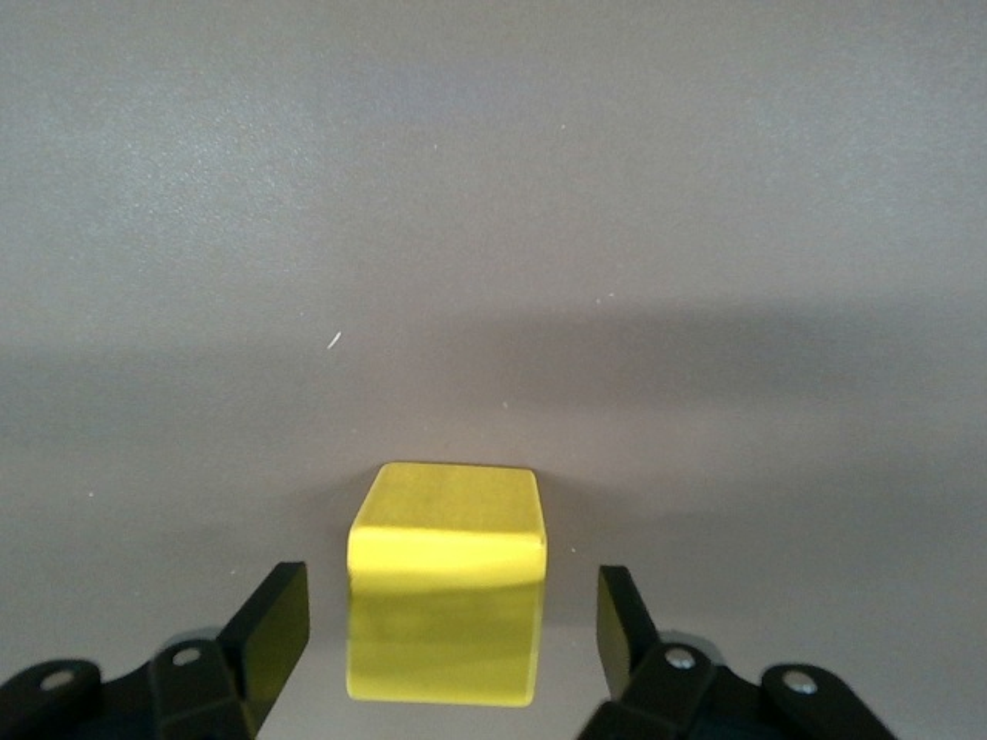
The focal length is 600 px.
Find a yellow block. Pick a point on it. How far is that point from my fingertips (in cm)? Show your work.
Where the fingertips would meet: at (458, 589), depth: about 16.4 cm
Yellow block: at (448, 538), depth: about 15.1 cm
Ahead = object depth - fingertip depth = 15.1 - 16.4 = -1.3 cm
Right of the fingertips: about -0.2 cm
Down from the fingertips: about -1.8 cm
Distance = sqrt(ahead^2 + right^2 + down^2) = sqrt((-1.3)^2 + (-0.2)^2 + (-1.8)^2) = 2.2 cm
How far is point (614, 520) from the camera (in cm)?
19.6
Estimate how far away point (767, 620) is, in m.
0.204
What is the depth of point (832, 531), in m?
0.197
